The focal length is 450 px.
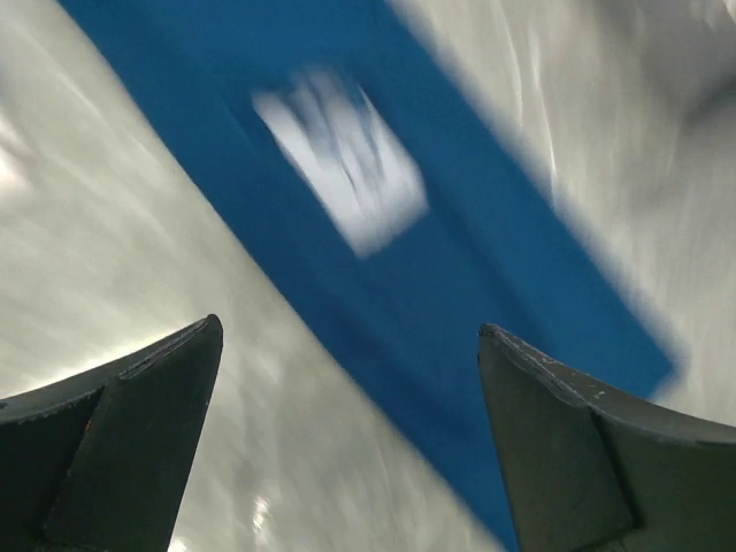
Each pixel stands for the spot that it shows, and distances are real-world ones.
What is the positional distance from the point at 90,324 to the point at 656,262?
0.489 meters

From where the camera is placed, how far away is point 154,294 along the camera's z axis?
298 millimetres

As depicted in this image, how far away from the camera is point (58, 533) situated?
75 millimetres

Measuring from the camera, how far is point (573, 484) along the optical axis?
0.080 m

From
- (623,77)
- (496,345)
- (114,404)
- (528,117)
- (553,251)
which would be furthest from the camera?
(623,77)

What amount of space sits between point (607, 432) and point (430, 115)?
0.369 meters

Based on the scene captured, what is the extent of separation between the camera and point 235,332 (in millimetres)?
308

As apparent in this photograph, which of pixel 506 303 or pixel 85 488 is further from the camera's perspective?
pixel 506 303

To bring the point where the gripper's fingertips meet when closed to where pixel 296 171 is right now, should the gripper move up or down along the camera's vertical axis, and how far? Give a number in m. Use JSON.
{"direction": "up", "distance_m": 0.100}

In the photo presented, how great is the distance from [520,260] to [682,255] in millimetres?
198

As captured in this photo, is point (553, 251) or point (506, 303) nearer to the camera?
point (506, 303)

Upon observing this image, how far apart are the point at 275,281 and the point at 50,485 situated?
0.837 feet

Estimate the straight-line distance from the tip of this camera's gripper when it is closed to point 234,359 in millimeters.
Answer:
179

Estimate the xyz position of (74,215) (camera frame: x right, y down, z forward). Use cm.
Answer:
(-19.3, -4.2, 29.5)

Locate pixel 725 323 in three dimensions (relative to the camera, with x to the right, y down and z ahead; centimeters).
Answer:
(36.2, 4.5, 44.9)

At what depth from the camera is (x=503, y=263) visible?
0.384 metres

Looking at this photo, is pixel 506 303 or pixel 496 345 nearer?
pixel 496 345

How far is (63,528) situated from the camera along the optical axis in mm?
76

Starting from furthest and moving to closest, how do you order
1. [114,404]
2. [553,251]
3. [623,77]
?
[623,77]
[553,251]
[114,404]

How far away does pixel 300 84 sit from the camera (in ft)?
1.198

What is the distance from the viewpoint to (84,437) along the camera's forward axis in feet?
0.258

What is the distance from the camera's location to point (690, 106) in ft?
1.683

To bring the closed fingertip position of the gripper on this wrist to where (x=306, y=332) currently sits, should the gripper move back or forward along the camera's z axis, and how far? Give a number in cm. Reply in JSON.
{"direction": "forward", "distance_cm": 17.3}

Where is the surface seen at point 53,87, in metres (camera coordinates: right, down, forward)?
(-0.218, -0.133, 0.310)

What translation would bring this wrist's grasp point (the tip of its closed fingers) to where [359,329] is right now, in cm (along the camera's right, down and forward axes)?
(0.1, 2.0, 18.4)

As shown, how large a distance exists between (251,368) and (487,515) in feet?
0.669

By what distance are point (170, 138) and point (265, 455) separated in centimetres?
23.3
